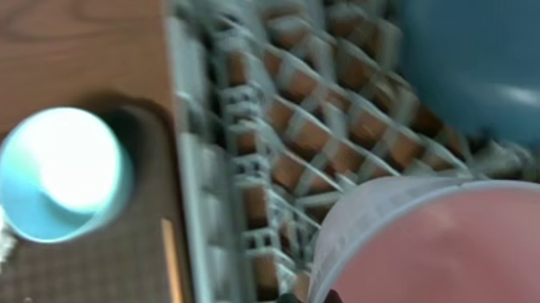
Operator: Which lies at the greater depth: pixel column 316, row 111 or pixel column 208, row 278?
Robot: Pixel column 316, row 111.
Operator: Estimate how far from the lens pixel column 384, row 35 is. No need to be exact.
Robot: 0.39 meters.
Operator: Report the depth value at pixel column 503, row 170. No need to be exact.
Robot: 0.34 meters.
Operator: Compute the depth of pixel column 331, row 102 in camera coordinates. No need to be exact.
Robot: 0.39 meters.
Operator: Taking depth into account, what's the distance between pixel column 399, row 12 and pixel column 208, row 278? No need to be exact.
Robot: 0.24 meters.
Operator: the depth at pixel column 283, row 37? No need to be exact.
Robot: 0.42 meters.
